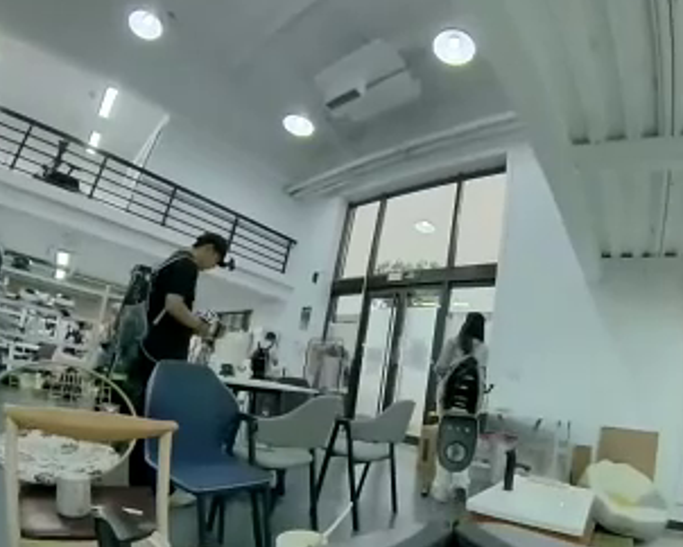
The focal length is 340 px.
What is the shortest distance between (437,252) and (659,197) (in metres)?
3.511

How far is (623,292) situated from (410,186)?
422.5cm

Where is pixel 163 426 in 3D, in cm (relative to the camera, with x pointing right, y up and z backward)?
(-42.7, -32.6, -74.1)

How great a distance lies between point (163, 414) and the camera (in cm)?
129.9

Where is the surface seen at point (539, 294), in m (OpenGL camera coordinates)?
(2.297, -0.181, -3.579)

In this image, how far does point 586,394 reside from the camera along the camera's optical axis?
2.775 metres

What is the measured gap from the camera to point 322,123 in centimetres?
668.8

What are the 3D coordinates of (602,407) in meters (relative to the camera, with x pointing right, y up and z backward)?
(2.622, -1.307, -2.604)

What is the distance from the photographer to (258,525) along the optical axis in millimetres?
1290

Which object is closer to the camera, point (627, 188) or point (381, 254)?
point (627, 188)

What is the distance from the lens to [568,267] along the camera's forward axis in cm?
344.7

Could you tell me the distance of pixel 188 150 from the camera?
6427 mm

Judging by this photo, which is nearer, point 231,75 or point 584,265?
point 584,265

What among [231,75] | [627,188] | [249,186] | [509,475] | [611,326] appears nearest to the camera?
[509,475]

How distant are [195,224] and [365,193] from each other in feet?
10.402

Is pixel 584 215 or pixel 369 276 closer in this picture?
pixel 584 215

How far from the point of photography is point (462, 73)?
15.844 feet

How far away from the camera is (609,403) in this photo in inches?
101.23

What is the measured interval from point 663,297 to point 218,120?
7527mm

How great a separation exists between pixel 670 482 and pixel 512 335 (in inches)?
94.60

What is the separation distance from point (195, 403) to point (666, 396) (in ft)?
12.794

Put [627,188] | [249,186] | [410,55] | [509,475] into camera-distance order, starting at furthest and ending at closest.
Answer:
[249,186], [410,55], [627,188], [509,475]

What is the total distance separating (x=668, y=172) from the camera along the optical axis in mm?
1740
